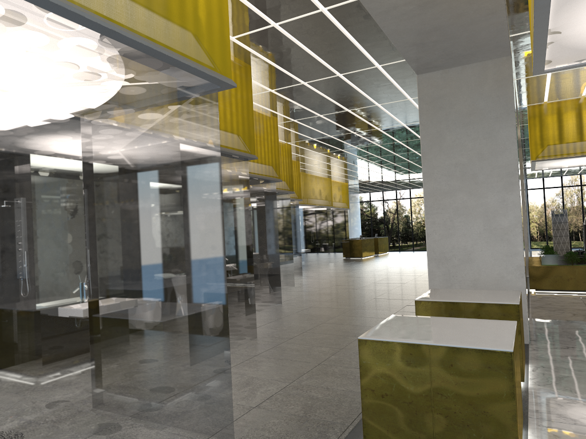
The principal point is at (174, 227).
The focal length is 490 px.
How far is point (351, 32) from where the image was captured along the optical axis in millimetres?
9048

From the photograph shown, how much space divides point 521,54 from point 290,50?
529cm

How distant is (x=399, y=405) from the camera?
467cm

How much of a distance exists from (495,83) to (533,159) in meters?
7.92

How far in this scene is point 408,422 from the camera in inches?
182

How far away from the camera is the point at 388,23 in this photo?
7446 millimetres

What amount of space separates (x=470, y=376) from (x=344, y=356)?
4.40 m

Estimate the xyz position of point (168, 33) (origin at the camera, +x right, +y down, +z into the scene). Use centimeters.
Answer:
(-5, -176, 444)

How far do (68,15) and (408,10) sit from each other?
565cm

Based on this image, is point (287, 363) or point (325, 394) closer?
point (325, 394)

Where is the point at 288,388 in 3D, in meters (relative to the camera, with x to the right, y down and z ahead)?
(1.62, 2.32, 7.00)

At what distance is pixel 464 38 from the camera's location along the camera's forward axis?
8160mm

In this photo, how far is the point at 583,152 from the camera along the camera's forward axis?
14549mm

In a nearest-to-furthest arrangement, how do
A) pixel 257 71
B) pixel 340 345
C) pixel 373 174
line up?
pixel 340 345 → pixel 257 71 → pixel 373 174

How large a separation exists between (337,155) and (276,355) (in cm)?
1697

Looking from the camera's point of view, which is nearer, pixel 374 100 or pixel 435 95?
pixel 435 95

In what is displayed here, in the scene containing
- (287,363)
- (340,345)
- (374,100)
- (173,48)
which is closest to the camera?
(173,48)

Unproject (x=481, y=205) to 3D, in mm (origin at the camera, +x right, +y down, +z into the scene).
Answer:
(5916, -413, 9403)

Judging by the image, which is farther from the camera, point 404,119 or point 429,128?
point 404,119

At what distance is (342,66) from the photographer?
430 inches

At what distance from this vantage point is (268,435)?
17.7 ft

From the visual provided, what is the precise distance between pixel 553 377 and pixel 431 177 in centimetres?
431

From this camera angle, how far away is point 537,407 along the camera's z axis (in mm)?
5867
